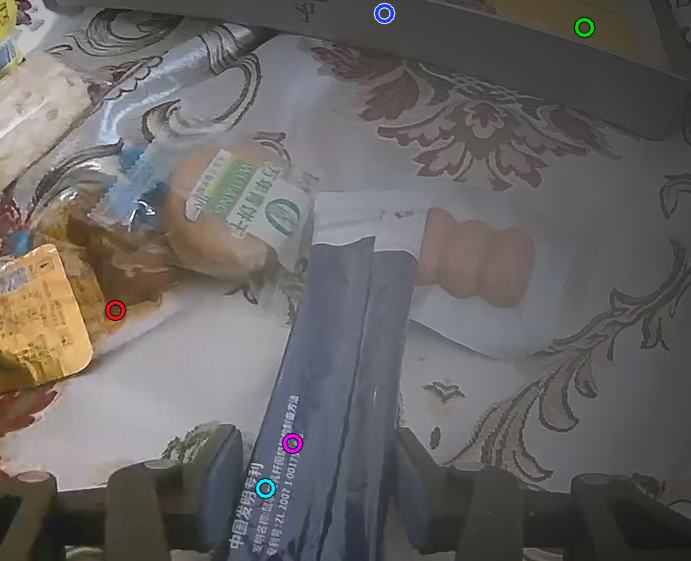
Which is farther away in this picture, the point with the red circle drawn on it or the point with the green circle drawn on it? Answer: the point with the green circle drawn on it
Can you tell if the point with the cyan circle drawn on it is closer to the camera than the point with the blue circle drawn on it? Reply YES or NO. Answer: YES
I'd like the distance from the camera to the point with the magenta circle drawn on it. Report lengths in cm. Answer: approximately 12.9 centimeters
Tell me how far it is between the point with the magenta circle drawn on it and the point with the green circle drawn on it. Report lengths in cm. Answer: approximately 31.7 centimeters
